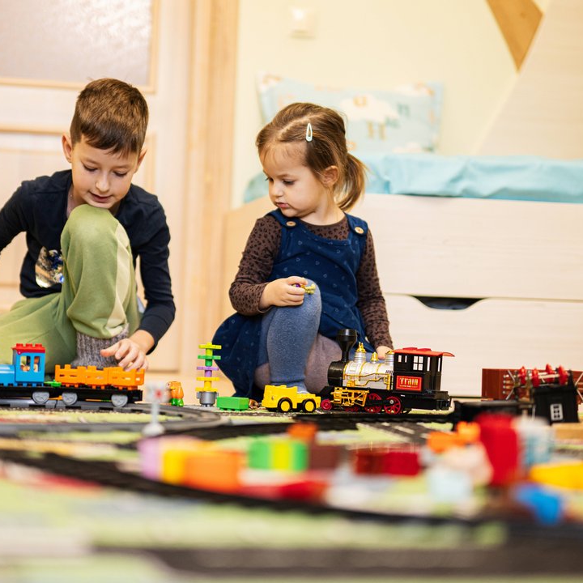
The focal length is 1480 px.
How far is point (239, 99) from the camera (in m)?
4.462
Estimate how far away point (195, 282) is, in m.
4.373
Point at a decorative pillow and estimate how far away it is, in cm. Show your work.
Location: (368, 112)
Edges: (257, 91), (440, 126)
Apparent span = √((440 - 257)² + (126 - 91)²) = 186 px
Real span ≈ 55.2 cm
Depth = focal length · real span / apparent span = 1480 · 55.2 / 186 = 439.2 cm
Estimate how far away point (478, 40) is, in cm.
462.6
